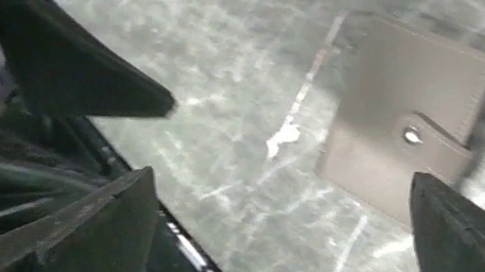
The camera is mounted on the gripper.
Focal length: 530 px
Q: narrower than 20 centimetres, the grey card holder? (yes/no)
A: Yes
